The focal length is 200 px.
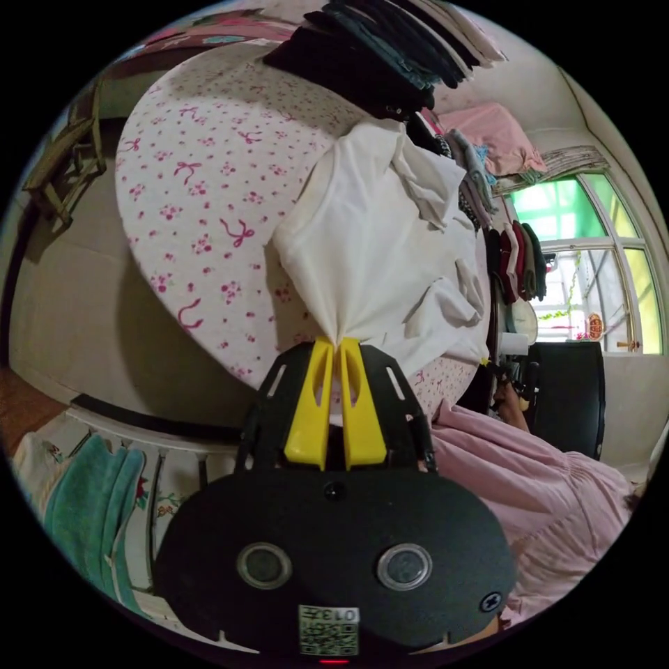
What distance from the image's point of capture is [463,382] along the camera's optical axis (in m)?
0.493

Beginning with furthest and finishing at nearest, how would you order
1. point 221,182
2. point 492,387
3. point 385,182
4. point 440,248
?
point 492,387 > point 440,248 > point 385,182 > point 221,182

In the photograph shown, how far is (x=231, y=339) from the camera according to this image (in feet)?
0.511

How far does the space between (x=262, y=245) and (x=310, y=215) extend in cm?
6.6

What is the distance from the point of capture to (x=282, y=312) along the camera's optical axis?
18.3cm

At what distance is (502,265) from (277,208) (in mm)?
1007

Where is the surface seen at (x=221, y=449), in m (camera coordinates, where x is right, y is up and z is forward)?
(-0.399, -0.380, 0.549)

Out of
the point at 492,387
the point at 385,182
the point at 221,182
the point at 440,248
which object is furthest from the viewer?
the point at 492,387

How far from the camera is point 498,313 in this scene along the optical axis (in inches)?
30.12

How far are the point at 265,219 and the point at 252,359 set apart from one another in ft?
0.452

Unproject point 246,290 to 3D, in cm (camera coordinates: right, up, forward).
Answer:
(-8.0, 4.5, 16.2)

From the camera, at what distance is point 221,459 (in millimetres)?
499

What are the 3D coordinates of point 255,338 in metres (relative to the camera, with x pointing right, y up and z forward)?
(-0.073, 0.002, 0.168)

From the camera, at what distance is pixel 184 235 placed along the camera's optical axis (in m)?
0.124

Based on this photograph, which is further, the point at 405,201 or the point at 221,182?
the point at 405,201

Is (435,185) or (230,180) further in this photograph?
(435,185)

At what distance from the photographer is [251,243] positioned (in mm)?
161

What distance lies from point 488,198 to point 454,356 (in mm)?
639

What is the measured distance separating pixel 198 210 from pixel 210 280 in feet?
0.230

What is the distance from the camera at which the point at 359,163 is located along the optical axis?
0.214m

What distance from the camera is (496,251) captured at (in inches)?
28.18

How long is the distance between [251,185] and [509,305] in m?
1.370

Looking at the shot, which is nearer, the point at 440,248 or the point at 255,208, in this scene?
the point at 255,208
